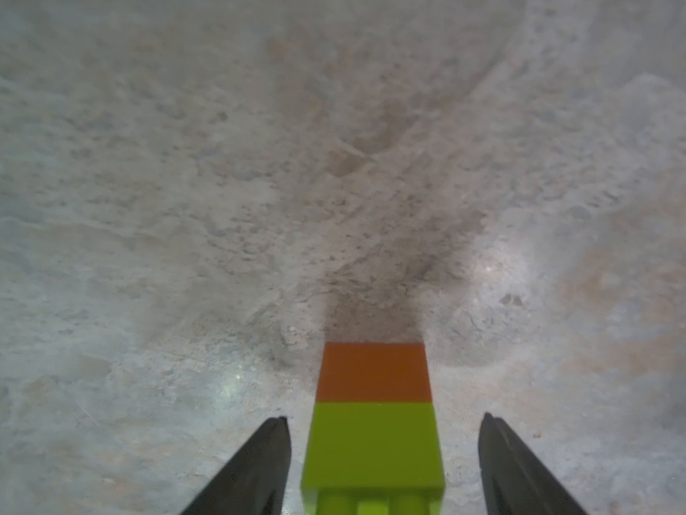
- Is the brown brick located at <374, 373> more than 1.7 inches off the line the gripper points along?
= No
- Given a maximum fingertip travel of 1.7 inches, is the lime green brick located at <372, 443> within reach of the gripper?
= Yes
